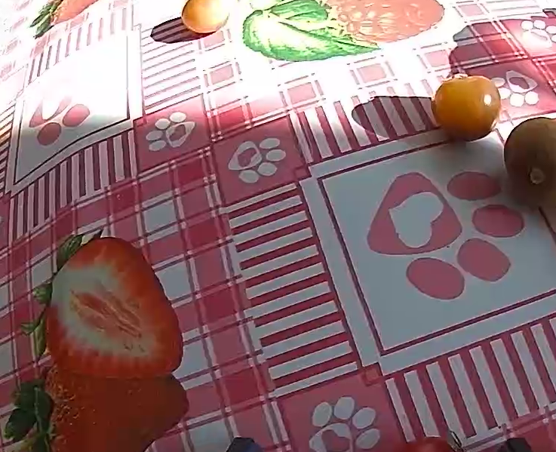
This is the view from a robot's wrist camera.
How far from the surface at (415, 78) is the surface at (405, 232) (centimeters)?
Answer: It comes to 6.6 cm.
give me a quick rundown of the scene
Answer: A table covered with a patterned red and white cloth, seen at an angle from above. Two small round yellow-orange fruits sit toward the top and upper right, with a brown kiwi at the right edge. Something round and red is partly in view at the bottom edge.
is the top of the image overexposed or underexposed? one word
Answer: overexposed
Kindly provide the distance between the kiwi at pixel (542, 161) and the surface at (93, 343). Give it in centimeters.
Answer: Looks like 15.4 cm.
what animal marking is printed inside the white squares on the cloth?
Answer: paw prints
